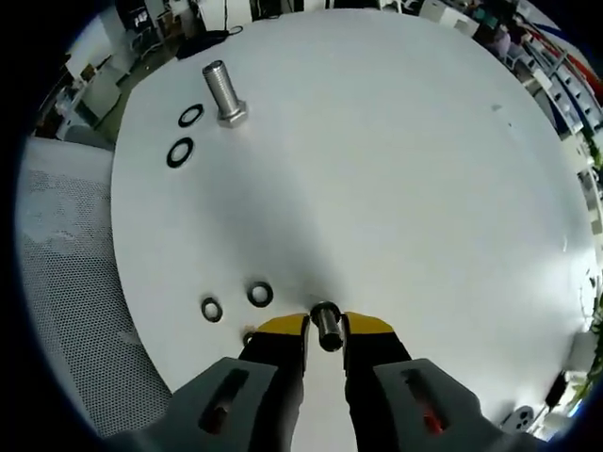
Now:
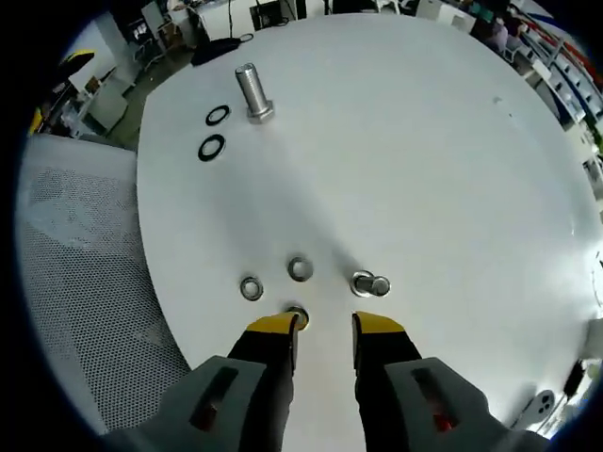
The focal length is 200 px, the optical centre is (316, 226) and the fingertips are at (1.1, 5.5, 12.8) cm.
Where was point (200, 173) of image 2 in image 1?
[168, 180]
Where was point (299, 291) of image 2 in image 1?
[258, 315]
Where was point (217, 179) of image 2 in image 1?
[184, 187]
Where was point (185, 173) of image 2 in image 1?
[154, 179]
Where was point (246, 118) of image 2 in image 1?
[216, 120]
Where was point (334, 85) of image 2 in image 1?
[316, 84]
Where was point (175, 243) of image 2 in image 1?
[143, 254]
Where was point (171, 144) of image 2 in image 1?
[144, 146]
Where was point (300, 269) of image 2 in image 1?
[259, 295]
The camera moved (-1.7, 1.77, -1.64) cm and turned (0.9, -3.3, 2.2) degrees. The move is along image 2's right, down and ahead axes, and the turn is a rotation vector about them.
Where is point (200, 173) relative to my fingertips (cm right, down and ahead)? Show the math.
Match in image 1: (168, 180)
Lens distortion: too large to triangulate
Depth ~ 17.4 cm
Right of the camera ~ -11.9 cm
Down from the camera ~ -5.4 cm
From the fingertips = (right, down, depth) - fingertips = (-11.9, -5.4, 17.4) - (1.1, 5.5, 12.8) = (-13.0, -10.9, 4.6) cm
Would the fingertips close on that exact spot? no
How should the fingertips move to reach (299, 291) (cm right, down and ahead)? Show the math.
Match in image 1: (258, 315)
Lens distortion: too large to triangulate
Depth ~ 14.1 cm
Right of the camera ~ -1.3 cm
Down from the camera ~ 4.8 cm
From the fingertips = (right, down, depth) - fingertips = (-1.3, 4.8, 14.1) - (1.1, 5.5, 12.8) = (-2.4, -0.7, 1.3) cm
Would the fingertips close on that exact spot? maybe
